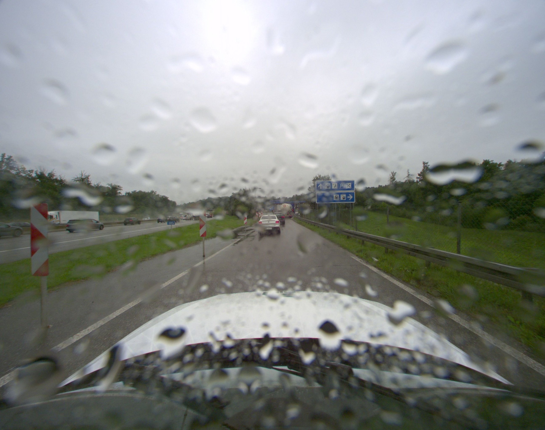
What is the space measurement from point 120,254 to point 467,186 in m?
88.7

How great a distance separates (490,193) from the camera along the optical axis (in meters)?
59.8

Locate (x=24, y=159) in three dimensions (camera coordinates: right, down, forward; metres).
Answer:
(-3.51, -0.74, 2.85)

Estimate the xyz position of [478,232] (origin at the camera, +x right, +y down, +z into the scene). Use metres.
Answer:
(40.76, 3.67, 41.16)

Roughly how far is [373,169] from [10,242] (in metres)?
24.8

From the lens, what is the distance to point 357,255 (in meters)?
7.17

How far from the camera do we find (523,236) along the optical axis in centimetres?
3330

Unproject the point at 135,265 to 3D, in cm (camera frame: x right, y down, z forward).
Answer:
(-466, 168, 677)

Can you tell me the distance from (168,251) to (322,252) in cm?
673

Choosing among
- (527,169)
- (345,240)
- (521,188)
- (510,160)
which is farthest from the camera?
(510,160)

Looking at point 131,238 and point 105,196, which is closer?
point 105,196

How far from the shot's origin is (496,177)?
66.0 metres

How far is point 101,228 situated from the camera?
125 inches

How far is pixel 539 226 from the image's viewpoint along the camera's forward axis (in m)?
33.2

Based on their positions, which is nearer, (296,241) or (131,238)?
(296,241)

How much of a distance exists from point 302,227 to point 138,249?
49.3ft

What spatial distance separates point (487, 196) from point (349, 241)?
80.4m

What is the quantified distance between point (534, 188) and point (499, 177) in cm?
1618

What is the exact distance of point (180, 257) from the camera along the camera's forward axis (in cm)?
751

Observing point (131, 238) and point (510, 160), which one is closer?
point (131, 238)

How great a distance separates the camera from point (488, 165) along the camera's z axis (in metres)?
72.5

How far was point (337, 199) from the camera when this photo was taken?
23.4 metres

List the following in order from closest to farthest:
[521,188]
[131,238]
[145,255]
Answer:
1. [145,255]
2. [131,238]
3. [521,188]
